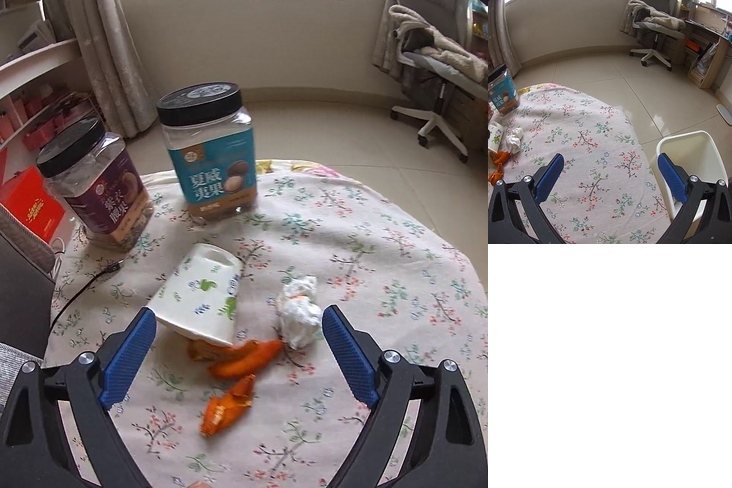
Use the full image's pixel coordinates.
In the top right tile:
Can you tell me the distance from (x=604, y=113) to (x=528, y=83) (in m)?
1.064

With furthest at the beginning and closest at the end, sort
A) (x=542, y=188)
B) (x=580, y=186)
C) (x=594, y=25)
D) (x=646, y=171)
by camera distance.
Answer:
(x=594, y=25), (x=646, y=171), (x=580, y=186), (x=542, y=188)

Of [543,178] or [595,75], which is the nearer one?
[543,178]

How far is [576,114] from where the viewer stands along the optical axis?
0.966 feet

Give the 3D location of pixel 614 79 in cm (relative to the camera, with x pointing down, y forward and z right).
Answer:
(-34.8, 91.1, 3.7)

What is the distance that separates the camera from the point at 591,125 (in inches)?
10.95

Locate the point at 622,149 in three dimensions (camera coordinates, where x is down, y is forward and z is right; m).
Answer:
(0.058, 0.241, 0.026)

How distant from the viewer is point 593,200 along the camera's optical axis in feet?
0.573

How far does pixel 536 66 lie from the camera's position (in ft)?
3.685

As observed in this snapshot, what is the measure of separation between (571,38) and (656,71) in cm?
108.9

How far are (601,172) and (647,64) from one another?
132.8 cm

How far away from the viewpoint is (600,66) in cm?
107.0

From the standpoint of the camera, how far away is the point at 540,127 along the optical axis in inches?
10.57

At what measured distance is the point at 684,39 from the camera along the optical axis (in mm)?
1030

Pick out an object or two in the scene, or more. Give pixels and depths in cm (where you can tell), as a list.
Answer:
- white bin (692, 150): 31.8 cm
- cup (495, 138)

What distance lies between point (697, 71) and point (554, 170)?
1.497 metres

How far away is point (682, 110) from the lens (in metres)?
0.727

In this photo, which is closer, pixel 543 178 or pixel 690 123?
pixel 543 178
